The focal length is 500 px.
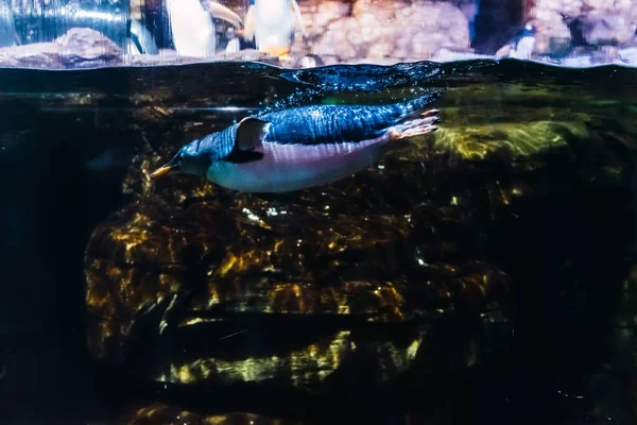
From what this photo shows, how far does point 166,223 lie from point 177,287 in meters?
1.02

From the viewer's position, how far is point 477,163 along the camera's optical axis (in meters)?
7.98

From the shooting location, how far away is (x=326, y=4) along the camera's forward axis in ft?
17.2

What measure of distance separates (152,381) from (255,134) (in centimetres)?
570

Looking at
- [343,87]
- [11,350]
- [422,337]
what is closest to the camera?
[422,337]

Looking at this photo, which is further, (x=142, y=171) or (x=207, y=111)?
(x=207, y=111)

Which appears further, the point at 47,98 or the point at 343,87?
the point at 47,98

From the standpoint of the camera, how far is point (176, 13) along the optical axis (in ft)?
17.3

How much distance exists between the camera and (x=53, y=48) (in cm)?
626

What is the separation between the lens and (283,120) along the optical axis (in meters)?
2.76

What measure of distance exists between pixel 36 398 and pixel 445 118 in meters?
9.56

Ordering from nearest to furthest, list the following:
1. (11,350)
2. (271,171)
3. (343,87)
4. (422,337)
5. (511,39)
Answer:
(271,171) → (511,39) → (422,337) → (343,87) → (11,350)

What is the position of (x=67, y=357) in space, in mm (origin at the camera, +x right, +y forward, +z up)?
(-4747, 9398, -2740)

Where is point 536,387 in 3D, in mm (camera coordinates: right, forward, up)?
(3891, 8867, -3115)

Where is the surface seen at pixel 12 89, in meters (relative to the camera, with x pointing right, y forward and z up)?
(-5.82, 9.45, 2.33)

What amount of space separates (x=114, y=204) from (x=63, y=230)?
1286 millimetres

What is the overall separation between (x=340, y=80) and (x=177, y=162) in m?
4.63

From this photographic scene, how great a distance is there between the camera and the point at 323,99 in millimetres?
9125

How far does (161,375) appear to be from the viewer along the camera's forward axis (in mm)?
6914

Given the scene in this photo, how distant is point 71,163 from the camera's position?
32.1ft

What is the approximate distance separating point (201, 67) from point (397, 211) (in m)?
3.50

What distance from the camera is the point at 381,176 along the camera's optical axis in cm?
766
